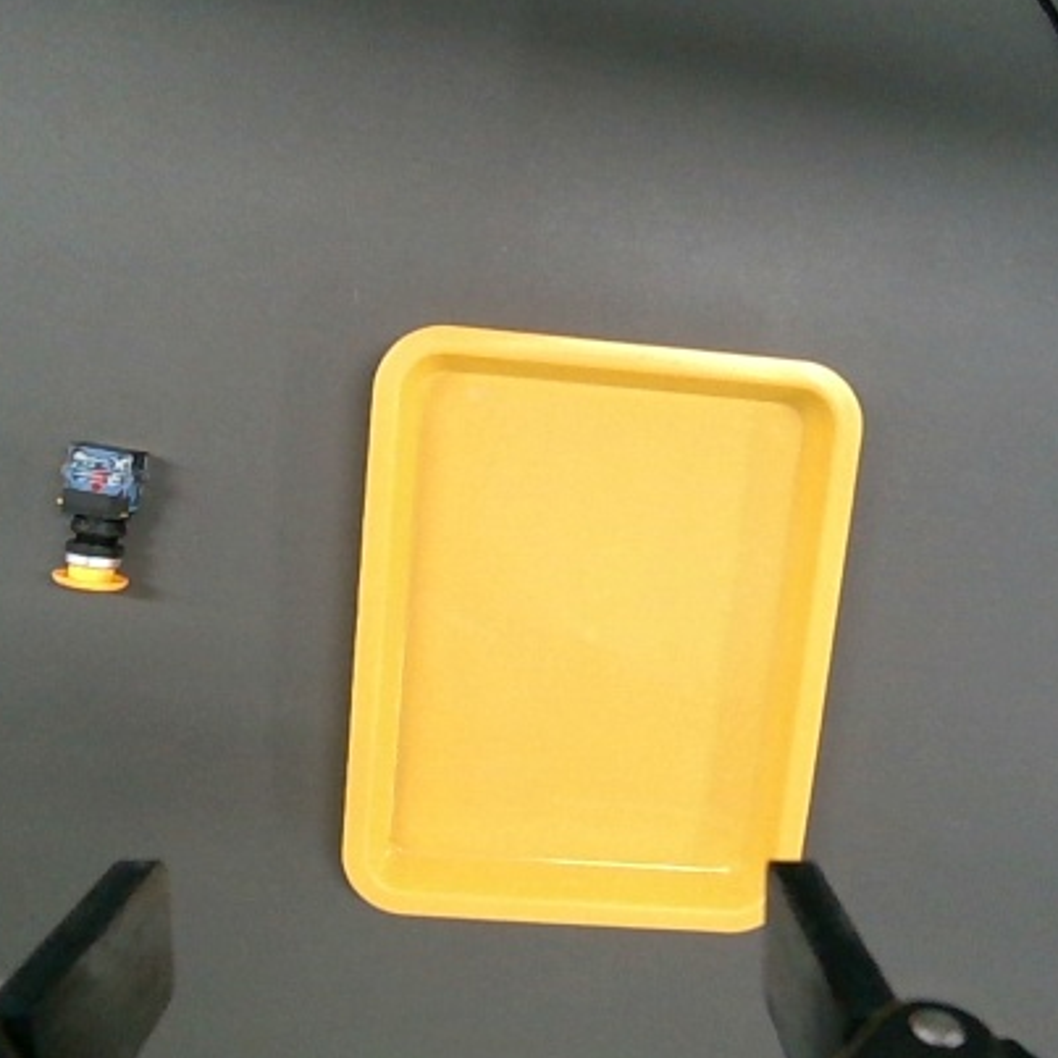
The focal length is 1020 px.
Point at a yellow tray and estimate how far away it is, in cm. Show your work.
Pixel: (602, 536)
Endpoints: (566, 921), (624, 343)
Apparent span = √((624 - 566)² + (921 - 343)²) = 581 px
Real span ≈ 33.4 cm
Distance = focal length · real span / apparent span = 1020 · 33.4 / 581 = 58.6 cm
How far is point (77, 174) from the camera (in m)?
0.544
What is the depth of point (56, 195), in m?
0.545
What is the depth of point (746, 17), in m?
0.545
